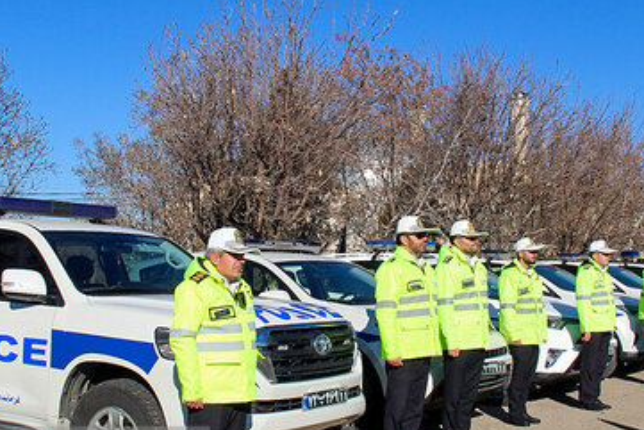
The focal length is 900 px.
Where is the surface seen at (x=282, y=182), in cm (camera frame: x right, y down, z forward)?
(-64, -52, 1468)

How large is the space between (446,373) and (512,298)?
1.60m

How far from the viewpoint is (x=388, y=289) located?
22.5 feet

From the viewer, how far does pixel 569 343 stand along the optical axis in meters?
10.3

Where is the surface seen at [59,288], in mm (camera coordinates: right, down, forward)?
(-1844, 516, 6346)

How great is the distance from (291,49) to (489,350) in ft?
25.9

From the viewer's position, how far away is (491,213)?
19776 mm

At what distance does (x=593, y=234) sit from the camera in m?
22.6

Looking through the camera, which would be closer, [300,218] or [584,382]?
[584,382]

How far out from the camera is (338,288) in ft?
29.4

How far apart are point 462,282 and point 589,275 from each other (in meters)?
3.08

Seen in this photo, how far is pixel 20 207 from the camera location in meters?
7.03

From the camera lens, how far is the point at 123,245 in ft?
23.7

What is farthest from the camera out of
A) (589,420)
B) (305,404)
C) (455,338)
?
(589,420)

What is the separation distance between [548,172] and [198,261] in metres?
16.3

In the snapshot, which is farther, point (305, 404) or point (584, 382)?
point (584, 382)

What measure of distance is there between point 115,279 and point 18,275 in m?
0.89

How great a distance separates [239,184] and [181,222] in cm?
131

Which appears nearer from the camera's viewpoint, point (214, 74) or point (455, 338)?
point (455, 338)

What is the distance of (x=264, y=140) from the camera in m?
14.7

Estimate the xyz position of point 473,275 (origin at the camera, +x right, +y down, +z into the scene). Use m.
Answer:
(1.28, 0.51, 7.53)

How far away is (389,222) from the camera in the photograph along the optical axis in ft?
61.1

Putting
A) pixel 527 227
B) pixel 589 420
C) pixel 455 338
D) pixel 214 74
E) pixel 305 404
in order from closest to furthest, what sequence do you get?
1. pixel 305 404
2. pixel 455 338
3. pixel 589 420
4. pixel 214 74
5. pixel 527 227
